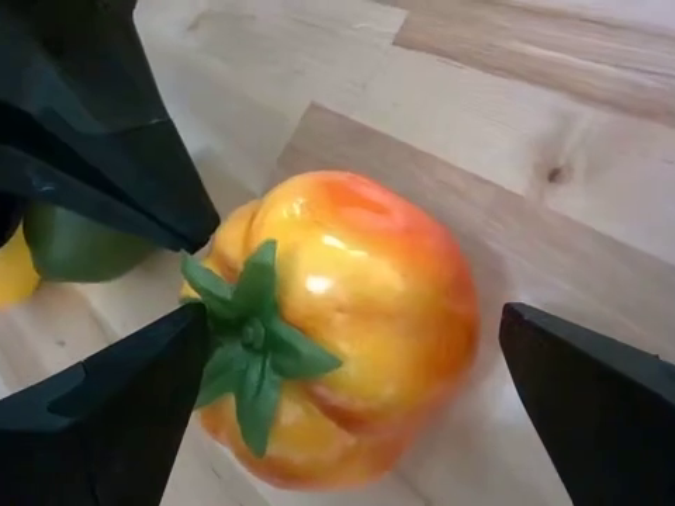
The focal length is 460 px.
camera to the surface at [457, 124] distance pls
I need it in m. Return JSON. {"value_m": 0.150}
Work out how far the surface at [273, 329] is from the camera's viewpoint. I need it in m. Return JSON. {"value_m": 0.102}
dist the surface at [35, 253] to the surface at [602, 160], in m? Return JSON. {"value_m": 0.200}
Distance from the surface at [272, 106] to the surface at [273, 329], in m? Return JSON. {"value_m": 0.118}
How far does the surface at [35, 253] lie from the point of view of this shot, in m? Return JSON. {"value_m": 0.174}
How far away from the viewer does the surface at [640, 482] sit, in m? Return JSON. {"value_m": 0.069}
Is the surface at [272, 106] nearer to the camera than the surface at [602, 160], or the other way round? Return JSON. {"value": "surface at [602, 160]"}
